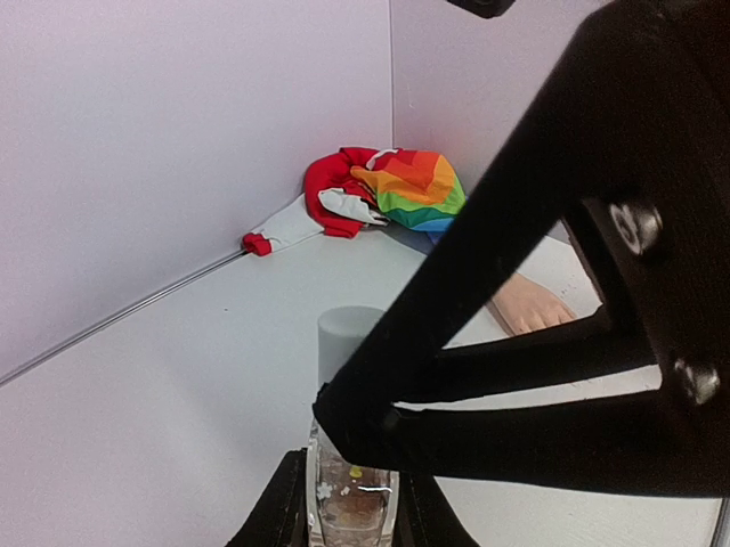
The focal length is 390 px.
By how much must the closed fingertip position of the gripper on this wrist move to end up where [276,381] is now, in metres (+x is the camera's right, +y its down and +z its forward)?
(-0.083, 0.070, 0.300)

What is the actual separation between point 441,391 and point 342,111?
0.686 metres

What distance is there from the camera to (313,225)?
25.03 inches

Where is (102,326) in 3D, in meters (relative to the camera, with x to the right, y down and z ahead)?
(-0.374, 0.089, 0.487)

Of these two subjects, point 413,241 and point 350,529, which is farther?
point 413,241

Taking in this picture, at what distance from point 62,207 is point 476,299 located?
0.553 meters

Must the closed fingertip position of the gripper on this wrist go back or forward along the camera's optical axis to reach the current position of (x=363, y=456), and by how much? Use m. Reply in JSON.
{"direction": "back", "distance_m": 0.026}

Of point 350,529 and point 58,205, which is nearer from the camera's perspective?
point 350,529

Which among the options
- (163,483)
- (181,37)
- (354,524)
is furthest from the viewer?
(181,37)

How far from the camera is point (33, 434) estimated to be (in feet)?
1.032

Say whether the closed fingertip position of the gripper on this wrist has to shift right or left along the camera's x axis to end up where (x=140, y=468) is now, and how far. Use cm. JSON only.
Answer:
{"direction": "left", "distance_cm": 20.6}

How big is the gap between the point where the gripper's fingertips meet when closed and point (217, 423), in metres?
0.308

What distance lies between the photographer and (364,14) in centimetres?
62.8

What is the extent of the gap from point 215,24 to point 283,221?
0.332 meters

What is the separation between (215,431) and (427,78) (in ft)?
2.254

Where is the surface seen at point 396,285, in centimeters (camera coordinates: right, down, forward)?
(5.5, 2.6, 51.9)

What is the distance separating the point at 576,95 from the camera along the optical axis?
0.097 ft

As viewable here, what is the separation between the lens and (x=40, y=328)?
434 mm

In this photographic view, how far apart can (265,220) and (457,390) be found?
0.617m

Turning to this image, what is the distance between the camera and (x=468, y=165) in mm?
707

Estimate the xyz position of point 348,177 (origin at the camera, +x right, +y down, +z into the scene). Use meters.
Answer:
(-0.012, -0.160, 0.687)

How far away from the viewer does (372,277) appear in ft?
1.763

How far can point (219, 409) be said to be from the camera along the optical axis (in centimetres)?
36.2

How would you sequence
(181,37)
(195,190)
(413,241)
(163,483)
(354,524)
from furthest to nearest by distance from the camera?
1. (413,241)
2. (195,190)
3. (181,37)
4. (163,483)
5. (354,524)

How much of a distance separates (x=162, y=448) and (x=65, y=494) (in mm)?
122

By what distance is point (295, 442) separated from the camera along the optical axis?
1.085 feet

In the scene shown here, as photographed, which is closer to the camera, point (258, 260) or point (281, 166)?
point (258, 260)
